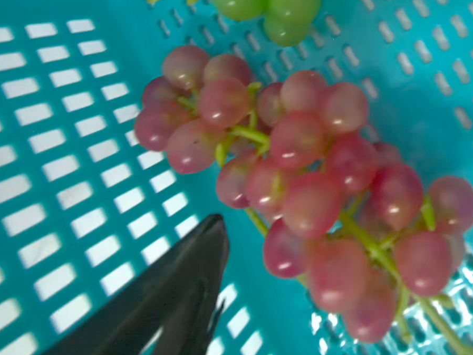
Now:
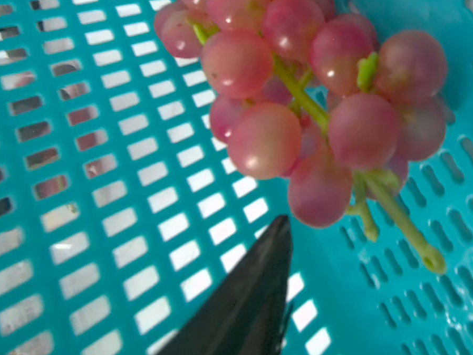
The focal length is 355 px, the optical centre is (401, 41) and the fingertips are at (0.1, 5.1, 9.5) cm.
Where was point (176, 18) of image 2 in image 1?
[189, 133]
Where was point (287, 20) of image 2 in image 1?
[351, 162]
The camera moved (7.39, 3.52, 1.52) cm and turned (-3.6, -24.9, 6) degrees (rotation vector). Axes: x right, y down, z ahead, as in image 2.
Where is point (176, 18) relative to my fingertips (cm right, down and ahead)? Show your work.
Match in image 1: (189, 133)
Lens distortion: small
Corrected for the turn = (189, 133) rotated by (3.6, 24.9, -6) degrees = (373, 110)
Disparity in x = 373 - 176 = 197 px
Pixels from centre = 373 - 401 = -28 px
Depth = (focal length × move right - pixels from centre × move ahead) / disparity = (355 × 7.39 - (-28) × 1.52) / 197 = (2623.45 - (-42.56)) / 197 = 2666.01 / 197 = 13.5 cm
Right of the camera = (x - centre x) × depth / focal length = (176 - 401) × 13.5 / 355 = -8.6 cm
Down from the camera = (y - centre y) × depth / focal length = (18 - 41) × 13.5 / 355 = -0.9 cm
Offset = (right, down, depth) - fingertips = (-8.6, -0.9, 13.5) - (0.1, 5.1, 9.5) = (-8.7, -6.0, 4.0) cm
Between the fingers? no
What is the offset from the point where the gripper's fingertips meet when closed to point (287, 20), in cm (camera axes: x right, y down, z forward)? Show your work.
Match in image 1: (351, 162)
Lens distortion: small
Corrected for the turn = (351, 162) rotated by (3.6, 24.9, -6) degrees = (520, 138)
Disparity in x = 520 - 287 = 233 px
Pixels from centre = 520 - 401 = 119 px
Depth = (focal length × move right - pixels from centre × move ahead) / disparity = (355 × 7.39 - 119 × 1.52) / 233 = (2623.45 - 180.88) / 233 = 2442.57 / 233 = 10.5 cm
Right of the camera = (x - centre x) × depth / focal length = (287 - 401) × 10.5 / 355 = -3.4 cm
Down from the camera = (y - centre y) × depth / focal length = (20 - 41) × 10.5 / 355 = -0.6 cm
Offset = (right, down, depth) - fingertips = (-3.4, -0.6, 10.5) - (0.1, 5.1, 9.5) = (-3.5, -5.7, 1.0) cm
Between the fingers? no
